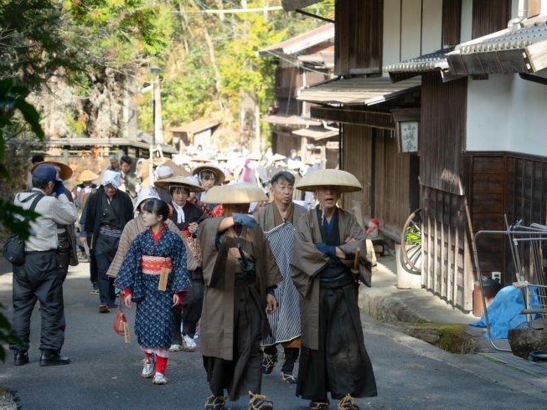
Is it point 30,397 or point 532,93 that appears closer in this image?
point 30,397

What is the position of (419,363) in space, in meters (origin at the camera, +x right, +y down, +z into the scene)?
(1.50, 1.64, 8.75)

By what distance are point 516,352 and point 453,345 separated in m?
1.52

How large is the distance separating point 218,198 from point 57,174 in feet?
10.6

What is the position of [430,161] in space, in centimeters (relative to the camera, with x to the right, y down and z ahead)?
(246, -67, 1324)

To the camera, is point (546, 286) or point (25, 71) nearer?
point (546, 286)

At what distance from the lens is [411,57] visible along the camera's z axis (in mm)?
16420

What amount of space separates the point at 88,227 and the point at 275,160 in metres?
15.2

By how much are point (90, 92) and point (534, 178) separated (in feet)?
67.8

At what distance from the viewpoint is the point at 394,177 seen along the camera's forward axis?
17267 mm

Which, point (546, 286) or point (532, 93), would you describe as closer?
point (546, 286)

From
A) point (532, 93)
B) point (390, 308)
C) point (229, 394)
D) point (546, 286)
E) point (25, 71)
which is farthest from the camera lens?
point (25, 71)

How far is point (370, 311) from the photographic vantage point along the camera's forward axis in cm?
1388

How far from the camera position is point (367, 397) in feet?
22.5

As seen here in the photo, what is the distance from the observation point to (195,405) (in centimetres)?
711

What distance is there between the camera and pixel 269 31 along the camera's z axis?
43569 millimetres

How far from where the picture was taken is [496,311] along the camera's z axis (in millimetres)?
10357

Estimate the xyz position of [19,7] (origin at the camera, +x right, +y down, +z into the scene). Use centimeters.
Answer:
(-406, -316, 1365)

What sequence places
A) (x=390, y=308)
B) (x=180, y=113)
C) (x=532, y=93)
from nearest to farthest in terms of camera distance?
(x=532, y=93) → (x=390, y=308) → (x=180, y=113)

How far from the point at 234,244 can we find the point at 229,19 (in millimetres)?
41271

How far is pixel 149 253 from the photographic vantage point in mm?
7800

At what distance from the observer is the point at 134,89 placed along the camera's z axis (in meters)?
30.7

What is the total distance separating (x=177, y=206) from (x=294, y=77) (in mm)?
30177
